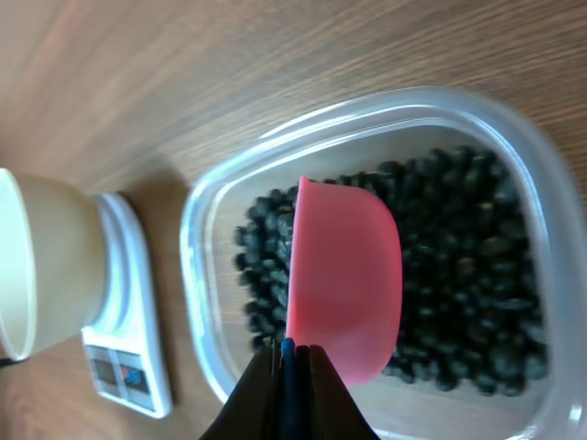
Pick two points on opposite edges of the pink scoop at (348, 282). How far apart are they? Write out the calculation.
Actual size: about 3.6 cm
Opposite edges: (289, 278), (402, 286)
Apparent size = sqrt((402 - 289)^2 + (286 - 278)^2) = 113 px
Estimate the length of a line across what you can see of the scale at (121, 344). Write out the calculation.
Actual size: about 21.2 cm
Opposite edges: (99, 195), (133, 409)
Apparent size = sqrt((133 - 99)^2 + (409 - 195)^2) = 217 px
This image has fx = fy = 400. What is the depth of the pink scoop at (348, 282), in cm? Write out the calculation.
Distance = focal length * actual size / apparent size = 400 * 3.6 / 113 = 12.7 cm
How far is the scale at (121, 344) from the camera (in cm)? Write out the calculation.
Distance = focal length * actual size / apparent size = 400 * 21.2 / 217 = 39.1 cm
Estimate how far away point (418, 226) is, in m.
0.15
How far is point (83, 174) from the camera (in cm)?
47.9
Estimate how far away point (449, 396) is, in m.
0.18
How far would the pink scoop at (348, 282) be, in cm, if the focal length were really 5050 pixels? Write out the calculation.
Distance = focal length * actual size / apparent size = 5050 * 3.6 / 113 = 160.9 cm
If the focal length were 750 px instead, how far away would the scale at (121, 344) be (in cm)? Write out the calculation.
Distance = focal length * actual size / apparent size = 750 * 21.2 / 217 = 73.3 cm
